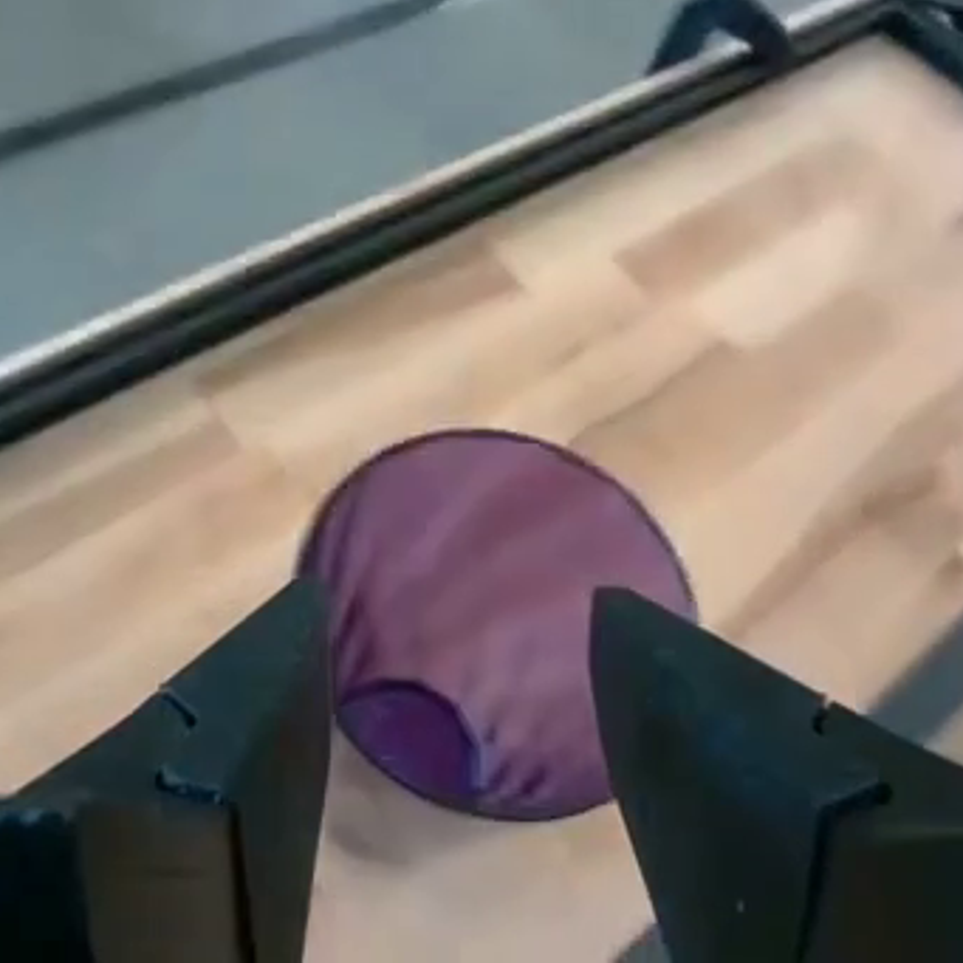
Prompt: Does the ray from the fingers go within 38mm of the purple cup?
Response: No.

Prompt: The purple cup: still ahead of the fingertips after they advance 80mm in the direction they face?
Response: Yes.

